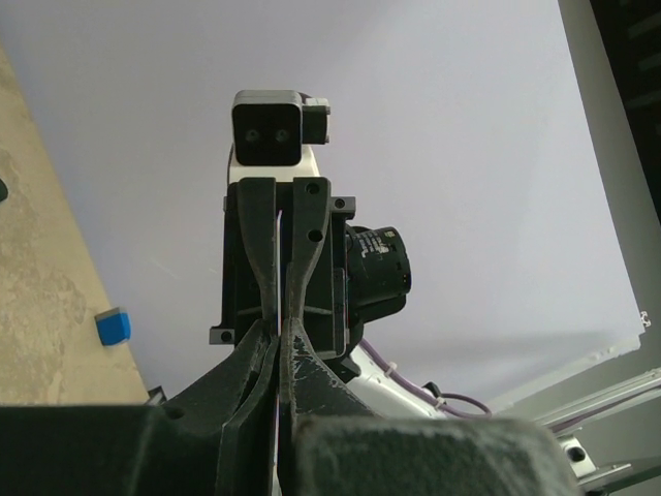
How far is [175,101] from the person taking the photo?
2.359 feet

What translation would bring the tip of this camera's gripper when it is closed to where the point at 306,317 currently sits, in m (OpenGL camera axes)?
(0.004, -0.011, -0.088)

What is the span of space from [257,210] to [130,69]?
622 mm

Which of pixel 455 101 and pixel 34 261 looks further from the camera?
pixel 455 101

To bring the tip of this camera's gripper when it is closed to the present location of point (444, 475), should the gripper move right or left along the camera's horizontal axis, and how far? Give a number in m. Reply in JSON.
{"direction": "right", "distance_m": 0.025}

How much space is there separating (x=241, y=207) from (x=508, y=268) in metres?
0.670

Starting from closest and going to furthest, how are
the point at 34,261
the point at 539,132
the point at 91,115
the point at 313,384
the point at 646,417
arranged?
1. the point at 313,384
2. the point at 34,261
3. the point at 91,115
4. the point at 539,132
5. the point at 646,417

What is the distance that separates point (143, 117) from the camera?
717 millimetres

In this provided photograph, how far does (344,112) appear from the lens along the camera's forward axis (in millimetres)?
746

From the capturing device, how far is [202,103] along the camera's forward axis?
72.2 centimetres

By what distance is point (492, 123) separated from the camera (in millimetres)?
781

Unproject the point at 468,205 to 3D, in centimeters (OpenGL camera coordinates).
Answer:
(23.7, 7.4, -78.6)

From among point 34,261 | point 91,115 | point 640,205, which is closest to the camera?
point 34,261

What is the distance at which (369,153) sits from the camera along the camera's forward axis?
2.487ft

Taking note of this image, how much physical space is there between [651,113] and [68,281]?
3.011 meters

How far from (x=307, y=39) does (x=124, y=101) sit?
31.9 cm

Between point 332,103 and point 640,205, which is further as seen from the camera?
point 640,205

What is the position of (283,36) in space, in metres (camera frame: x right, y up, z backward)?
(-0.079, 0.347, -0.727)

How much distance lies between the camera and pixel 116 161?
2.349 feet

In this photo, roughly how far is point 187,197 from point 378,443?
742mm

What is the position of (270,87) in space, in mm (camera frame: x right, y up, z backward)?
(-102, 266, -733)

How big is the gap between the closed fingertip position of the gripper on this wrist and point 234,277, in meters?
0.109

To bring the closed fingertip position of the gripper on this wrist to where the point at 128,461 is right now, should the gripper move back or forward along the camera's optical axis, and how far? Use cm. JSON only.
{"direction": "back", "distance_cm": 11.7}

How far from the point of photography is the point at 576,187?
0.813 metres

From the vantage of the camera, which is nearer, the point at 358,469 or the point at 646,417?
the point at 358,469

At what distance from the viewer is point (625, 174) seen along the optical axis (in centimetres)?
274.3

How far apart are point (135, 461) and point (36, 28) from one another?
2.985 feet
